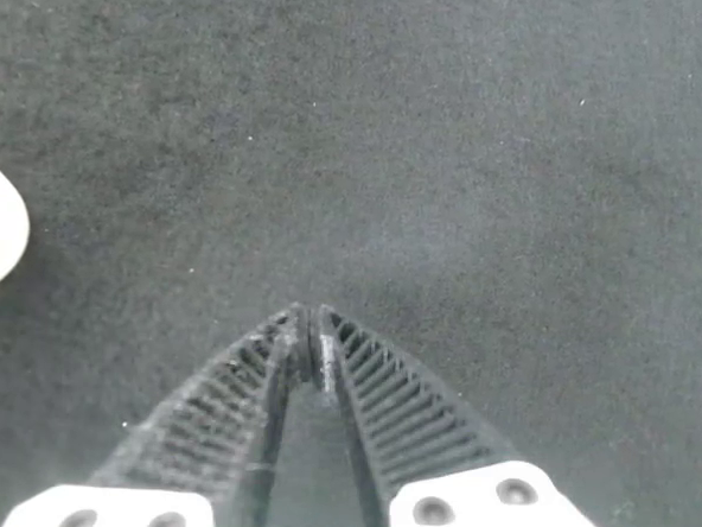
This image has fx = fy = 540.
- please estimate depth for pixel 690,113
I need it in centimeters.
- 19.4 centimeters.
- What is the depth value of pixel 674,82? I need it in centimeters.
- 19.5 centimeters.
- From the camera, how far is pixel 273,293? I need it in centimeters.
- 15.9 centimeters.
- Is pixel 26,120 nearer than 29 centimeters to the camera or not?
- Yes.
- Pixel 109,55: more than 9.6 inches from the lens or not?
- No.
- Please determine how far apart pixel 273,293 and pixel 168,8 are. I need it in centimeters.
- 9.3 centimeters.
